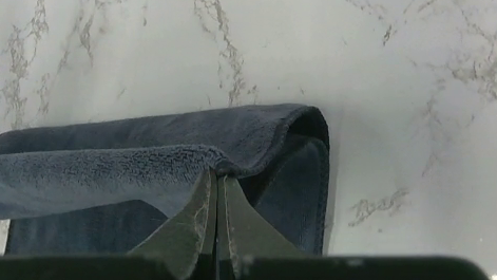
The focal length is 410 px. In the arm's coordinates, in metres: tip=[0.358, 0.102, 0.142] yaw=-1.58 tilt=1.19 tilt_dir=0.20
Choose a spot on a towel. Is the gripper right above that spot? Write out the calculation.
Towel: at (85, 187)
Spot straight below the gripper: (313, 204)
Error right in the picture ≈ -0.094 m
Error up in the picture ≈ 0.007 m
Picture right, in the arm's axes = (cos(yaw), sin(yaw)) = (cos(-1.58), sin(-1.58)) = (-0.009, -1.000)
Picture up, in the arm's axes = (-sin(yaw), cos(yaw)) = (1.000, -0.009)
Move = error right × picture right + error up × picture up = -0.094 × (-0.009, -1.000) + 0.007 × (1.000, -0.009) = (0.008, 0.094) m
Goal = tip + move = (0.358, 0.102) + (0.008, 0.094) = (0.366, 0.196) m
Length of the move = √(0.008² + 0.094²) = 0.094 m
Lined up (within 0.02 m)? 0.094 ≥ 0.02, so no
